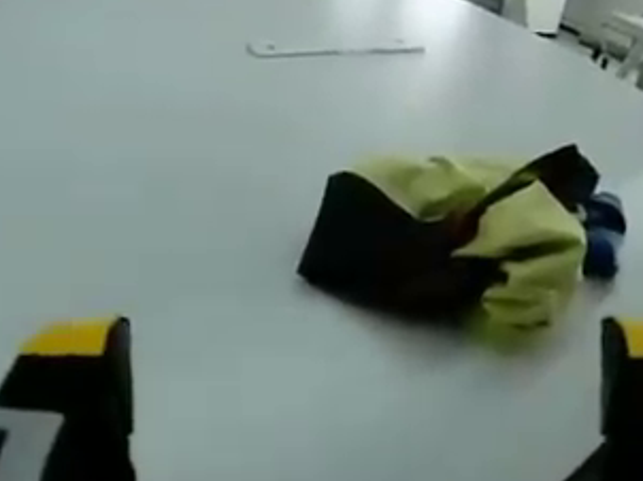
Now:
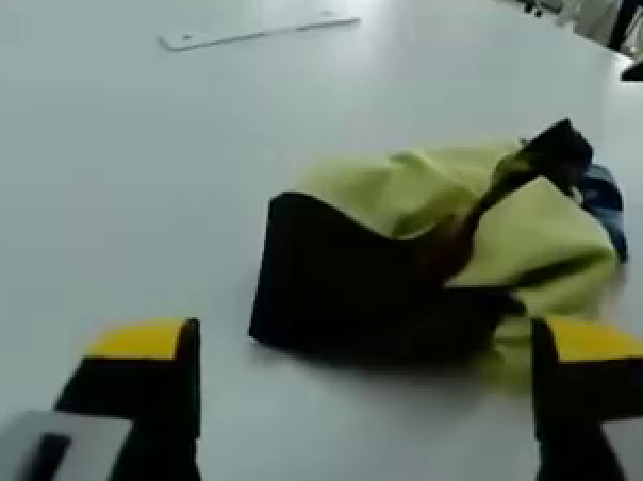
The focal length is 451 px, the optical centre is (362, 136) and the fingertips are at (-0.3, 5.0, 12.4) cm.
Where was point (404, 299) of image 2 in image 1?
[421, 262]
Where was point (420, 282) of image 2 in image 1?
[435, 251]
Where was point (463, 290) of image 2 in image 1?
[463, 258]
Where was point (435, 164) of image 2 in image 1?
[461, 167]
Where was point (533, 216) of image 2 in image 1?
[526, 208]
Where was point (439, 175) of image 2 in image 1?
[463, 175]
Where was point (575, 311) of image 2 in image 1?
[552, 286]
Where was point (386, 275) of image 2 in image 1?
[409, 243]
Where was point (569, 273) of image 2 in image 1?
[547, 253]
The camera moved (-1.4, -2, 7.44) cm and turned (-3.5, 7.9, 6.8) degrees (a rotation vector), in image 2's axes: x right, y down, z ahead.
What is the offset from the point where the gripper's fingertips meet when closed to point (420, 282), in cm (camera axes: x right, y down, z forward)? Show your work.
Same point in image 1: (435, 251)
Lens distortion: small
Corrected for the turn = (435, 251) rotated by (3.5, -7.9, -6.8) degrees = (383, 215)
Parallax in y = 215 - 282 = -67 px
Pixels from centre = 215 - 136 = 79 px
Depth = (focal length * move down - pixels from centre * move ahead) / parallax = (451 * (-2) - 79 * 7.44) / (-67) = (-902 - 587.76) / (-67) = -1489.76 / (-67) = 22.2 cm
Right of the camera: about 3.0 cm
Down from the camera: about 7.5 cm
From the fingertips = (right, down, depth) - fingertips = (3.0, 7.5, 22.2) - (-0.3, 5.0, 12.4) = (3.3, 2.5, 9.8) cm
Between the fingers? no
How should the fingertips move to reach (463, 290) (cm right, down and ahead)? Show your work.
Same point in image 1: (463, 258)
Lens distortion: small
Corrected for the turn = (463, 258) rotated by (3.5, -7.9, -6.8) degrees = (410, 218)
Parallax in y = 218 - 290 = -72 px
Pixels from centre = 218 - 136 = 82 px
Depth = (focal length * move down - pixels from centre * move ahead) / parallax = (451 * (-2) - 82 * 7.44) / (-72) = (-902 - 610.08) / (-72) = -1512.08 / (-72) = 21.0 cm
Right of the camera: about 5.0 cm
Down from the camera: about 7.6 cm
From the fingertips = (right, down, depth) - fingertips = (5.0, 7.6, 21.0) - (-0.3, 5.0, 12.4) = (5.3, 2.6, 8.6) cm
Between the fingers? no
